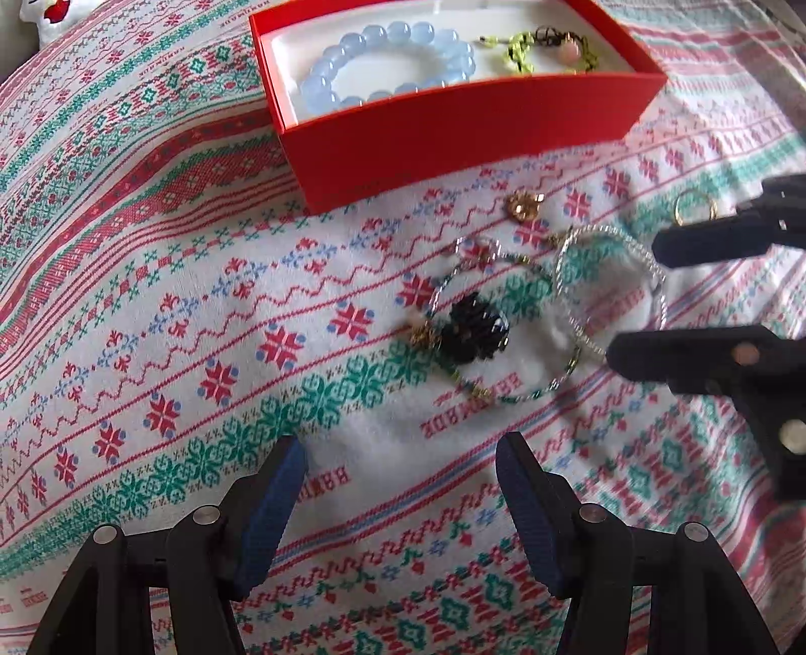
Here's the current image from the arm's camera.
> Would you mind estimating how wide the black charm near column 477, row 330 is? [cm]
Probably around 2.3 cm.
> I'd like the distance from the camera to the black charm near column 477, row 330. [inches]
The black charm near column 477, row 330 sits about 5.4 in away.
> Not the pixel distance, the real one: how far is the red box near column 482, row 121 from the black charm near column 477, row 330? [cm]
approx 8.9 cm
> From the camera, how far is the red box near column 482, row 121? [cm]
The red box near column 482, row 121 sits about 13.1 cm away.
